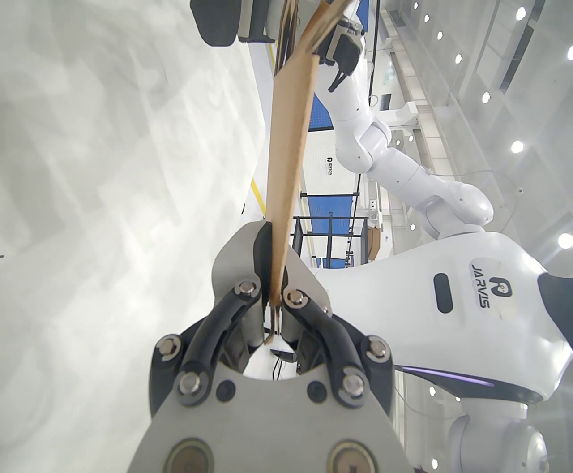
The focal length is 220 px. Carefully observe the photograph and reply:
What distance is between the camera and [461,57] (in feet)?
12.063

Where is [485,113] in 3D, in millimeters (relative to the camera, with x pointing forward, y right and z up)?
(3430, 3712, 2225)

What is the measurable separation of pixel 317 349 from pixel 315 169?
3.974m

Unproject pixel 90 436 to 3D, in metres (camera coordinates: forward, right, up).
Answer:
(0.173, -0.167, -0.178)

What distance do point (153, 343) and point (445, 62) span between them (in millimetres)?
6592

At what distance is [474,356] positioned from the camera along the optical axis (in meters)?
0.302

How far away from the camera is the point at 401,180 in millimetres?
505

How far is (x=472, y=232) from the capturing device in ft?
1.456

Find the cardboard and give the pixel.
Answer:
[289, 157]

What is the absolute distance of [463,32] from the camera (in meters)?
3.465

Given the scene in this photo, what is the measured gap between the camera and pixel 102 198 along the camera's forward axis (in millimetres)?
191

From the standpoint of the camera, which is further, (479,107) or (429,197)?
(479,107)

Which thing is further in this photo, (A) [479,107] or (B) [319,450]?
(A) [479,107]

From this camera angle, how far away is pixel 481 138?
359.6 centimetres

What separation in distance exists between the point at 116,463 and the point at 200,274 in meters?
0.241

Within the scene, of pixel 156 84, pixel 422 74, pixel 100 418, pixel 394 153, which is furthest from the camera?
pixel 422 74

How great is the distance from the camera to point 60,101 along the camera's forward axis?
15.0 centimetres

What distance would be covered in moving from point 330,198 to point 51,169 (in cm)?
391.7
